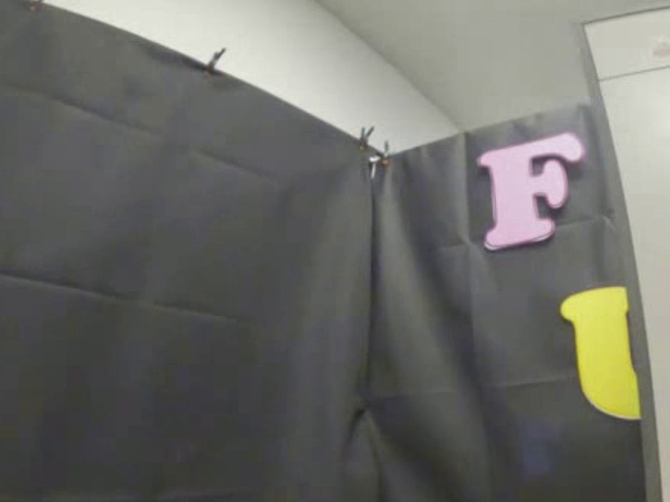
Please identify which of the spot at pixel column 473, row 399 and the spot at pixel column 611, row 319 is nearest the camera.
=> spot at pixel column 611, row 319
The spot at pixel column 521, row 34 vs the spot at pixel column 588, row 69: how much deeper into the scene is the first? [centimetres] Leave out the unit.
=> 178.2
how far is it the spot at pixel column 148, row 377 to the spot at pixel column 588, row 69
[centimetres] Leave out the unit.
=> 95.2
depth of the spot at pixel column 389, row 209
[centimetres] Leave out the unit.
=> 151.9
What margin of depth does the spot at pixel column 479, row 16 have over the spot at pixel column 148, row 377? [centimetres] Leave out the unit.
=> 147.4
